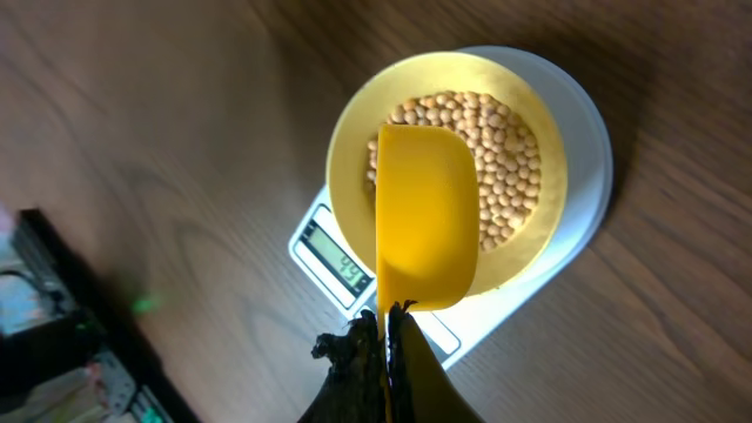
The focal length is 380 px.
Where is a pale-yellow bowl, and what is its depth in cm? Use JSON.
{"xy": [427, 74], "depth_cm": 19.2}
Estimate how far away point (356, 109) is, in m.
0.202
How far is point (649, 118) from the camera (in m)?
0.211
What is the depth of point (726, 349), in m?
0.208
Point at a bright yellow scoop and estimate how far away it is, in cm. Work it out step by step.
Position in the image: (427, 180)
Edge pixels: (427, 127), (427, 309)
Apparent size = 309 − 127 = 182 px
True size ≈ 5.6 cm
Depth = focal length × true size / apparent size = 380 × 5.6 / 182 = 11.7 cm
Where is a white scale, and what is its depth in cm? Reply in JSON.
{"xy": [455, 327], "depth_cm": 25.1}
